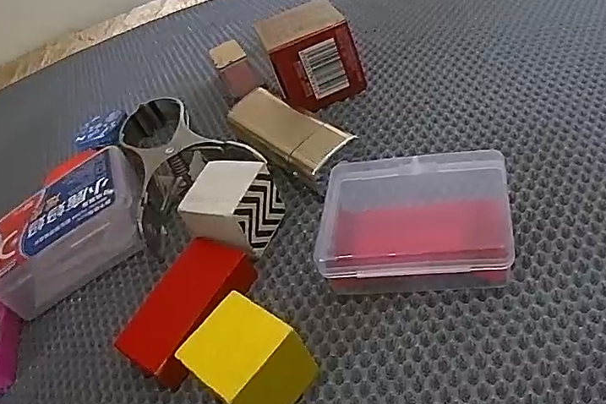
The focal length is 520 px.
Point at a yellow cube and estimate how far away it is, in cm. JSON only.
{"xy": [242, 353], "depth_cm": 15.4}
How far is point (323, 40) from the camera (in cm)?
22.7
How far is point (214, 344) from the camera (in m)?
0.159
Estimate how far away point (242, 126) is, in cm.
23.8
